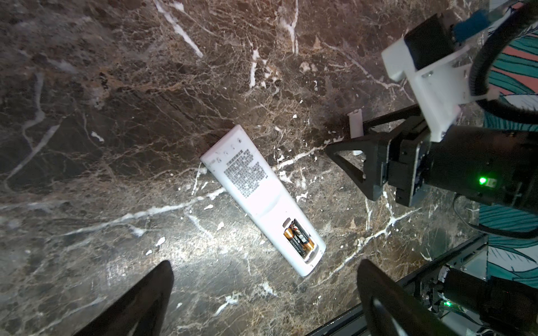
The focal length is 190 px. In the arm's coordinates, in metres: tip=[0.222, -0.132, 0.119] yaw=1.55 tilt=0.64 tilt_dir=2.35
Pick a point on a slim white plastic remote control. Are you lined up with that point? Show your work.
Slim white plastic remote control: pixel (234, 160)
Spot straight below the gripper: (211, 213)
Error right in the image ≈ 0.017 m
Error up in the image ≈ 0.051 m
Image right, in the arm's axes = (cos(yaw), sin(yaw)) = (cos(1.55), sin(1.55)) = (0.021, 1.000)
Image up, in the arm's axes = (-sin(yaw), cos(yaw)) = (-1.000, 0.021)
Move = error right × image right + error up × image up = 0.017 × (0.021, 1.000) + 0.051 × (-1.000, 0.021) = (-0.051, 0.018) m
Goal = tip + move = (0.222, -0.132) + (-0.051, 0.018) = (0.171, -0.114) m
Length of the move = √((-0.051)² + 0.018²) = 0.054 m
Lined up (within 0.02 m)? 0.054 ≥ 0.02, so no
